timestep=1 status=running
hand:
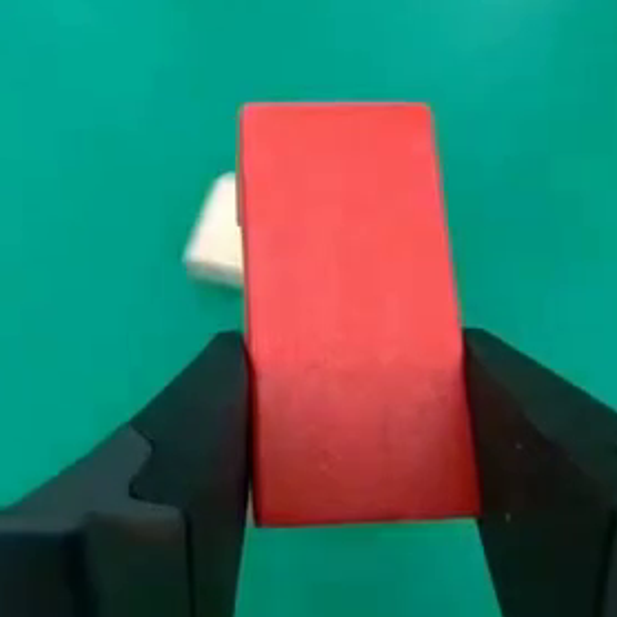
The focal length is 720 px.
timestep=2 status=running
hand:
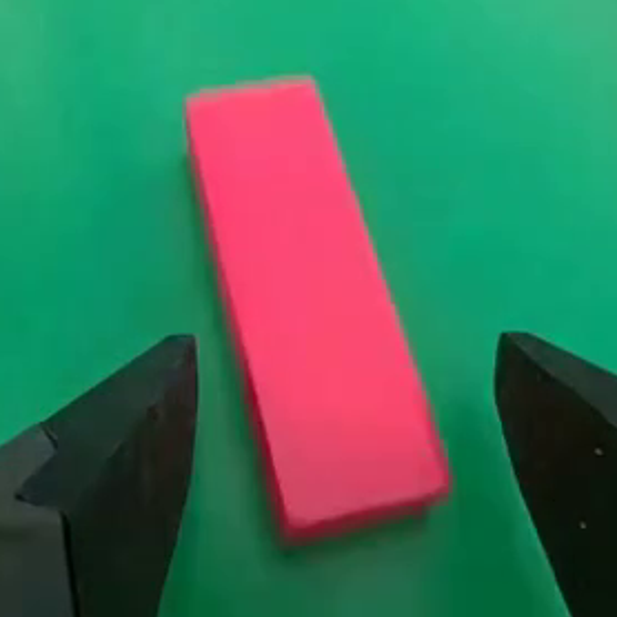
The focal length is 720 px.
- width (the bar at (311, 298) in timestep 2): 2.6 cm
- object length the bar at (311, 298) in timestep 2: 7.9 cm
